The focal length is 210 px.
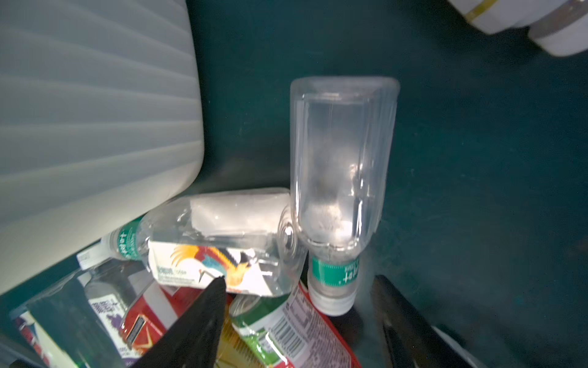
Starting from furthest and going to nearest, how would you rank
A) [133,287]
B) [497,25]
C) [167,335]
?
[133,287]
[497,25]
[167,335]

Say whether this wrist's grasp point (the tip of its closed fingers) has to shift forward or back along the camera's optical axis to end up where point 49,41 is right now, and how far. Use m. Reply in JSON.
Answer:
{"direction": "back", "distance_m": 0.021}

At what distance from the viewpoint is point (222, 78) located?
7.05 inches

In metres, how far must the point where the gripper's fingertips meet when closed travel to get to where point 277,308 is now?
0.069

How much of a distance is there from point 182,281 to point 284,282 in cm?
8.3

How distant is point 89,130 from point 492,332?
30.8 centimetres

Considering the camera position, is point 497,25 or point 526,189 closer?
point 497,25

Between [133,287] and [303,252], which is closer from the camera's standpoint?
[303,252]

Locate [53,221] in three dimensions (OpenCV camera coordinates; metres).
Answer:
(-0.106, 0.019, 0.091)

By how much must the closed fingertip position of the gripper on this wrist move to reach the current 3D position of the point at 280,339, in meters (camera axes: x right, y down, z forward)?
(-0.010, 0.059, 0.053)

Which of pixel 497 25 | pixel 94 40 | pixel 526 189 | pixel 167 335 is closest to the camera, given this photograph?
pixel 167 335

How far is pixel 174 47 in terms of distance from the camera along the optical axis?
0.133 metres

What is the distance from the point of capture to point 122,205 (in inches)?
4.81

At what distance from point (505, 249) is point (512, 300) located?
4.3cm

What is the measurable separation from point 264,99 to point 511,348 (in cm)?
28.7

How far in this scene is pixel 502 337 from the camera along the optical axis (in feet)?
0.571

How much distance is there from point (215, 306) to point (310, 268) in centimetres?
8.6

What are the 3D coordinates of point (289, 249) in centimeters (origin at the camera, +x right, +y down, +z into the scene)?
(-0.2, 4.5, 13.6)

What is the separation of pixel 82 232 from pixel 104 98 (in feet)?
0.213

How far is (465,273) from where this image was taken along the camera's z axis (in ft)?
0.555

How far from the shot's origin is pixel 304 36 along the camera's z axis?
15.9 centimetres

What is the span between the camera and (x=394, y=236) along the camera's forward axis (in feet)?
0.575

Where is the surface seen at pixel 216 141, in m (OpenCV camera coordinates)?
(-0.071, -0.030, 0.192)

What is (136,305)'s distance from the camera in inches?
6.68

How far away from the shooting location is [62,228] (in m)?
0.096

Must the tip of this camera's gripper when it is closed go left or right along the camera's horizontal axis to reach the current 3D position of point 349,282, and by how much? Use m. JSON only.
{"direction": "right", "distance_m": 0.041}

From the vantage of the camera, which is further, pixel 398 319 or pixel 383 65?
pixel 383 65
